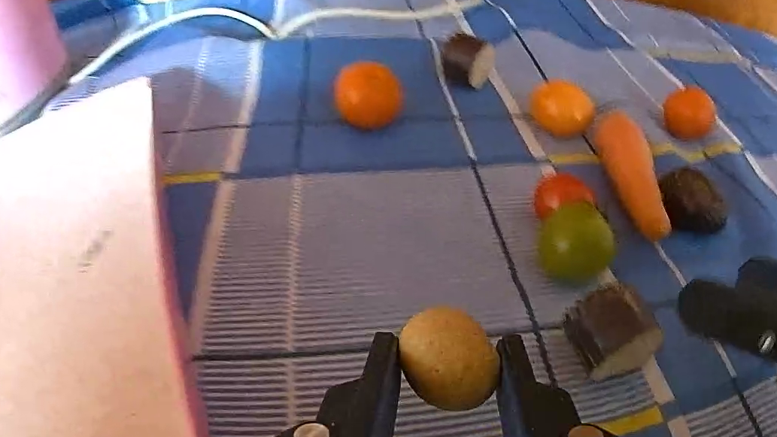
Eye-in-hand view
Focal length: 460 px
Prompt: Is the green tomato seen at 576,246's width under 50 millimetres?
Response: yes

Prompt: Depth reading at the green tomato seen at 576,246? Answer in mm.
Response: about 181 millimetres

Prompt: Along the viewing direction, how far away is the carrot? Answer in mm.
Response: about 242 millimetres

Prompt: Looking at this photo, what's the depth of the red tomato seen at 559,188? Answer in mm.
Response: about 211 millimetres

